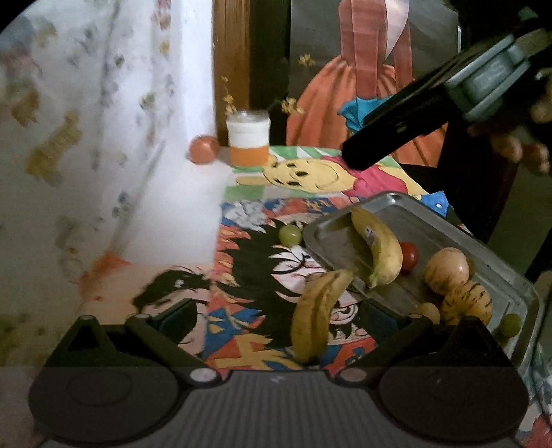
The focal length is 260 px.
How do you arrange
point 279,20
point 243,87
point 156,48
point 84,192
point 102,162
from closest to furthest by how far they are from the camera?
point 84,192, point 102,162, point 156,48, point 243,87, point 279,20

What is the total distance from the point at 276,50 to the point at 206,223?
0.593m

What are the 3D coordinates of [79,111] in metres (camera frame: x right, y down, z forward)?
(-0.166, -0.107, 0.144)

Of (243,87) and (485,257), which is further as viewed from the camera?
(243,87)

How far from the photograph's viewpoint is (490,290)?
0.225 meters

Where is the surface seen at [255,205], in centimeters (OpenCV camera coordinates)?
(-3.3, -4.8, 36.3)

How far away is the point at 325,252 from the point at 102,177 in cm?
25.4

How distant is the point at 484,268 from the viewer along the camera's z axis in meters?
0.252

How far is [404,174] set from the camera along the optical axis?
50.4cm

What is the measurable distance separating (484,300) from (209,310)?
0.245m

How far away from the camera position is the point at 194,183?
428 millimetres

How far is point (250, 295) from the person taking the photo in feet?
0.776

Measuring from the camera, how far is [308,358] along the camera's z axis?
166 mm

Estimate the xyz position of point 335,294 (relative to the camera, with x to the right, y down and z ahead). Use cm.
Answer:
(4.8, 4.7, 20.8)

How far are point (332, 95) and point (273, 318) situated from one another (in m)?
0.711

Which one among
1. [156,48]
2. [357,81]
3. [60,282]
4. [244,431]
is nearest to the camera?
[244,431]

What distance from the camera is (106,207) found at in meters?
0.223

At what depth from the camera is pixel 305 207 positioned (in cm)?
35.8

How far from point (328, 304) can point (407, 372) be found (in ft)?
0.474

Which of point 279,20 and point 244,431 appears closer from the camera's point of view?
point 244,431

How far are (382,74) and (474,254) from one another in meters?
0.651

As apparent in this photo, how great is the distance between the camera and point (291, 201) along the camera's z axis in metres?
0.364

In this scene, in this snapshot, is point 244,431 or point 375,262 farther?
point 375,262
